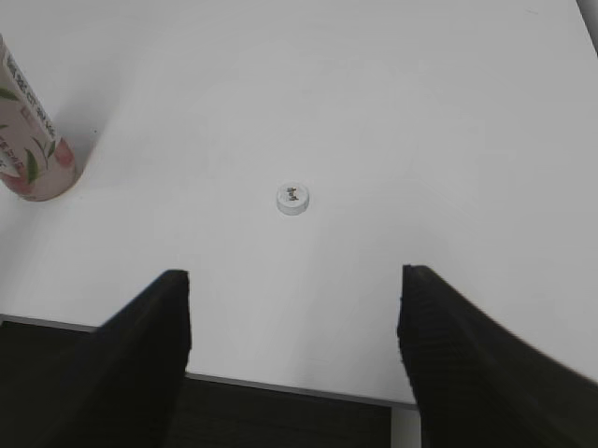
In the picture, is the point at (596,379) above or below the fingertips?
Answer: below
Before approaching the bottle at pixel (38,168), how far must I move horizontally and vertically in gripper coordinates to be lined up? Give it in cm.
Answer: left 21.8, then down 6.2
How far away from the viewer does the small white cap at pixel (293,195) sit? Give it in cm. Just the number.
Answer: 41.6
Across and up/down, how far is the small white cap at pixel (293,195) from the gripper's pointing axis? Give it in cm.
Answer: right 0.2, then down 8.9
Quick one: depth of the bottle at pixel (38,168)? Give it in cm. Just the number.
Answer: 40.0
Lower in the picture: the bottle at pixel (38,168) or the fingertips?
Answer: the fingertips
